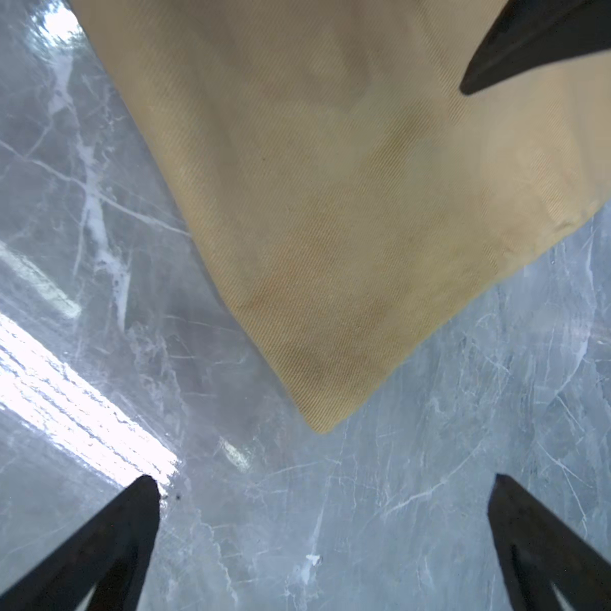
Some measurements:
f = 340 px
Prompt: Which horizontal and vertical shift centers the end effector on the cloth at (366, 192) in cm?
Response: right by 2.0 cm, up by 5.5 cm

Prompt: Estimate how much forward motion is left before the fingertips draw even with the cloth. In cm, please.
Response: 11.6 cm

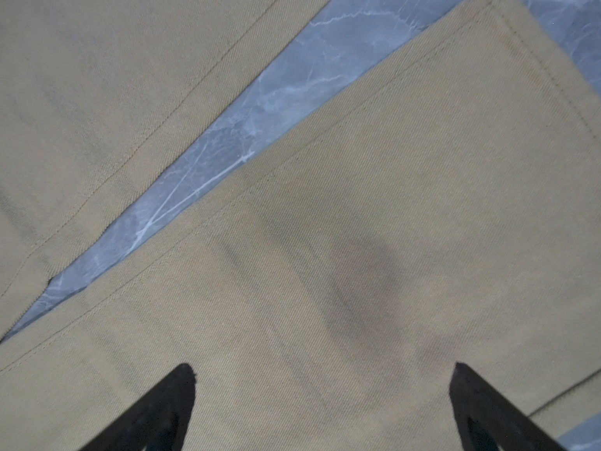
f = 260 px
Prompt: Which horizontal and vertical shift centers the end effector on the cloth at (456, 219) in cm?
Response: right by 8.0 cm, up by 2.1 cm

Prompt: Estimate how much forward motion is left before the fingertips draw even with the cloth at (456, 219). In cm, please.
Response: 8.3 cm

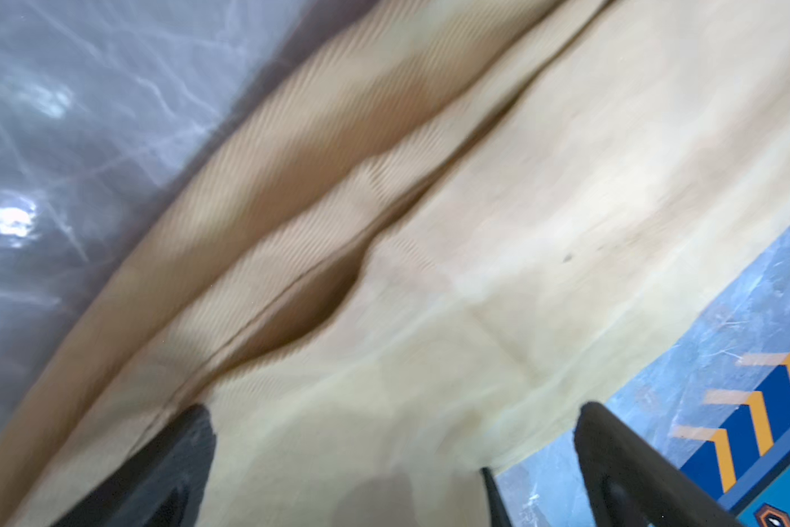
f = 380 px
Prompt: Which horizontal and vertical shift centers the end effector on the cloth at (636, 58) in cm?
Response: right by 6.2 cm, up by 7.6 cm

Prompt: Estimate how much forward motion is left before the fingertips draw even with the cloth. In cm, please.
Response: 4.3 cm

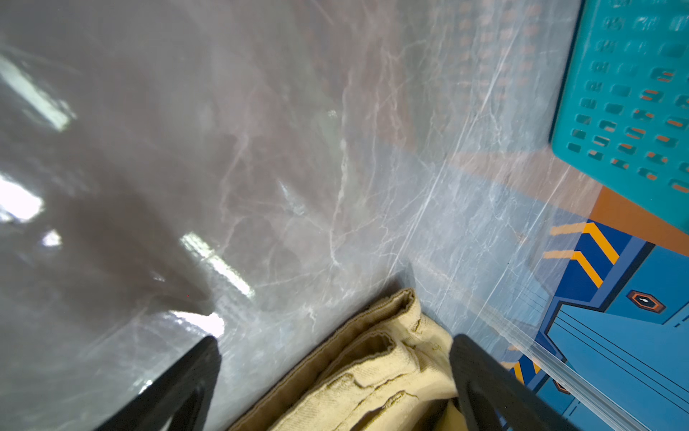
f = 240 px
Prompt: Which horizontal and vertical shift centers the end effector on the cloth at (374, 380) in cm?
Response: right by 2.5 cm, down by 8.1 cm

Prompt: Estimate how much forward motion is left before the fingertips draw even with the cloth at (374, 380). In cm, please.
Response: 3.5 cm

